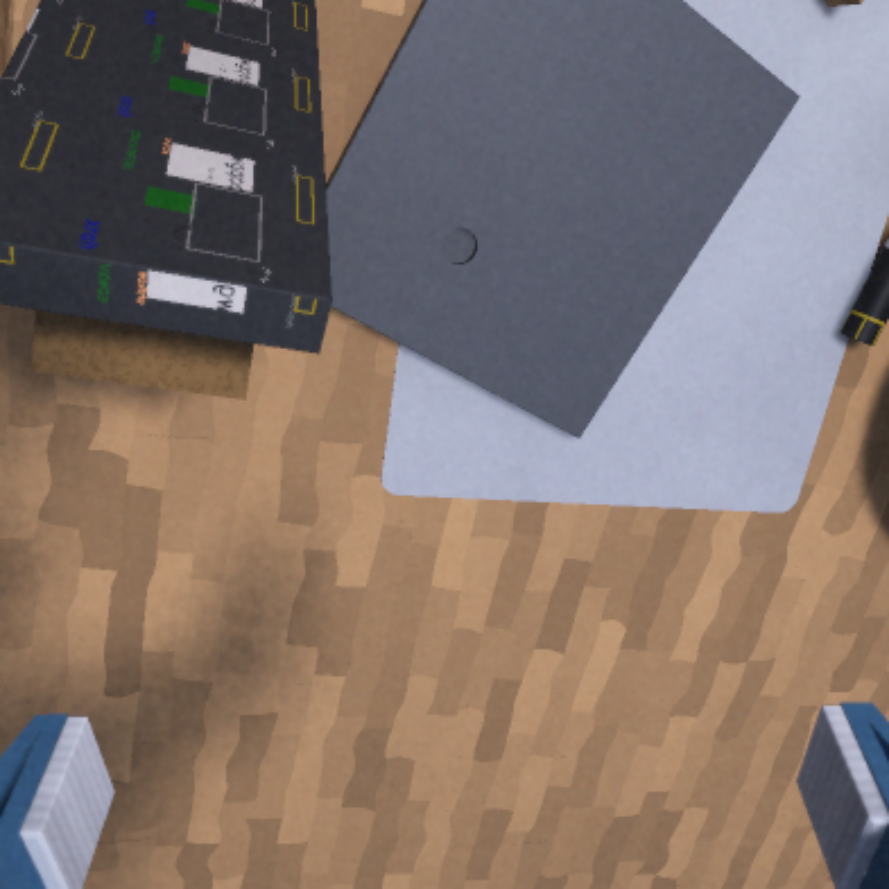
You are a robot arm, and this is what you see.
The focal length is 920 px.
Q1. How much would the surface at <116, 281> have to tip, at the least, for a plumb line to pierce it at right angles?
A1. 23 deg

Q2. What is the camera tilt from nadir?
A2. 25 deg

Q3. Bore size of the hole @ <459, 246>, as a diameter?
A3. 0.016 m

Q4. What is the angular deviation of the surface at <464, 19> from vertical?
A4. 90 deg

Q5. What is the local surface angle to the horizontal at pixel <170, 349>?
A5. 0 deg

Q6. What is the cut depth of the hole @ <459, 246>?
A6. 0.004 m

